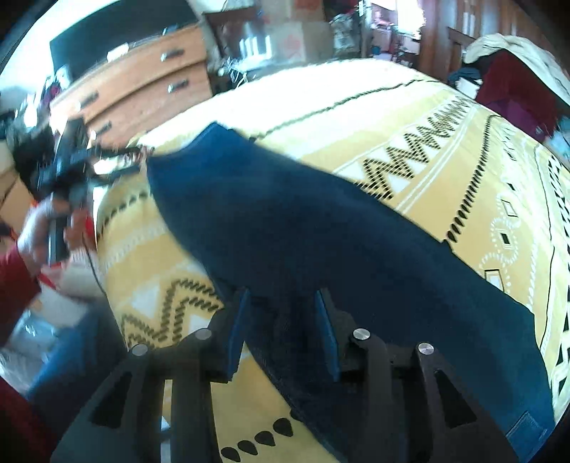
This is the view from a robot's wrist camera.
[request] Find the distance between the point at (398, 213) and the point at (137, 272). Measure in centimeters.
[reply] Approx. 31.4 centimeters.
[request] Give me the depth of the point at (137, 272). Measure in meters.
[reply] Approx. 0.205 meters.
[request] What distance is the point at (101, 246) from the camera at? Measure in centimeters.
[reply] Approx. 23.0 centimeters.
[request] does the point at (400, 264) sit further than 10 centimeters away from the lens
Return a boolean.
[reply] True
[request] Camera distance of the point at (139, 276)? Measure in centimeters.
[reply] Approx. 20.3 centimeters.
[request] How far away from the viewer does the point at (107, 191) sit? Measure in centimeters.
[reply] Approx. 26.3 centimeters.
